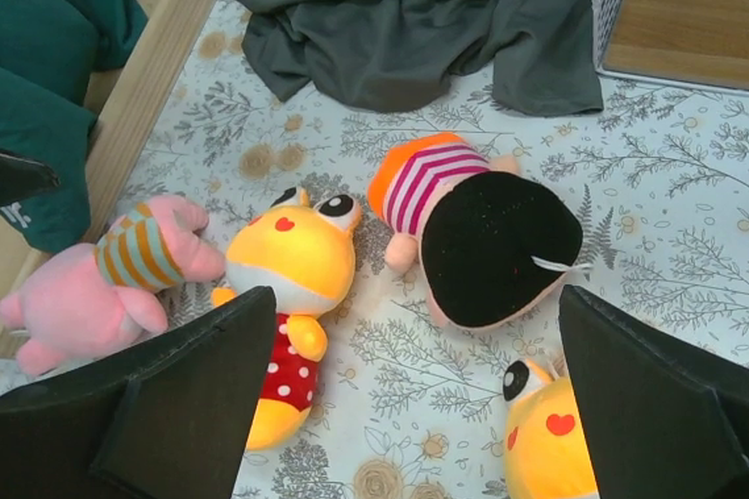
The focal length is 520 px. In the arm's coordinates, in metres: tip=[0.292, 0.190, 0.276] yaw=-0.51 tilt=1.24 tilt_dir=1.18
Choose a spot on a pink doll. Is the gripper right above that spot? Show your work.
Pink doll: at (88, 302)
Going straight down, the gripper lands at: (528, 369)
Gap right in the image ≈ -0.369 m
Gap up in the image ≈ 0.063 m
Image right, in the arm's axes = (cos(yaw), sin(yaw)) = (cos(-0.51), sin(-0.51)) = (0.873, -0.488)
Image up, in the arm's axes = (-sin(yaw), cos(yaw)) = (0.488, 0.873)
Move = gap right * image right + gap up * image up = -0.369 * (0.873, -0.488) + 0.063 * (0.488, 0.873) = (-0.291, 0.235) m
Target = tip + move = (0.292, 0.190) + (-0.291, 0.235) = (0.001, 0.425) m
Distance to move = sqrt((-0.291)^2 + 0.235^2) = 0.374 m
Lined up (within 0.02 m)? 0.374 >= 0.02, so no
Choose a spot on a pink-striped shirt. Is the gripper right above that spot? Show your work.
Pink-striped shirt: at (437, 163)
Going straight down, the gripper lands at: (528, 369)
Gap right in the image ≈ -0.051 m
Gap up in the image ≈ 0.144 m
Image right, in the arm's axes = (cos(yaw), sin(yaw)) = (cos(-0.51), sin(-0.51)) = (0.873, -0.488)
Image up, in the arm's axes = (-sin(yaw), cos(yaw)) = (0.488, 0.873)
Move = gap right * image right + gap up * image up = -0.051 * (0.873, -0.488) + 0.144 * (0.488, 0.873) = (0.026, 0.151) m
Target = tip + move = (0.292, 0.190) + (0.026, 0.151) = (0.318, 0.341) m
Distance to move = sqrt(0.026^2 + 0.151^2) = 0.153 m
Lined up (within 0.02 m)? 0.153 >= 0.02, so no
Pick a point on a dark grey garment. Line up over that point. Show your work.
Dark grey garment: at (404, 9)
Going straight down, the gripper lands at: (528, 369)
Gap right in the image ≈ -0.094 m
Gap up in the image ≈ 0.337 m
Image right, in the arm's axes = (cos(yaw), sin(yaw)) = (cos(-0.51), sin(-0.51)) = (0.873, -0.488)
Image up, in the arm's axes = (-sin(yaw), cos(yaw)) = (0.488, 0.873)
Move = gap right * image right + gap up * image up = -0.094 * (0.873, -0.488) + 0.337 * (0.488, 0.873) = (0.082, 0.340) m
Target = tip + move = (0.292, 0.190) + (0.082, 0.340) = (0.374, 0.530) m
Distance to move = sqrt(0.082^2 + 0.340^2) = 0.350 m
Lined up before moving (within 0.02 m)? 0.350 >= 0.02, so no
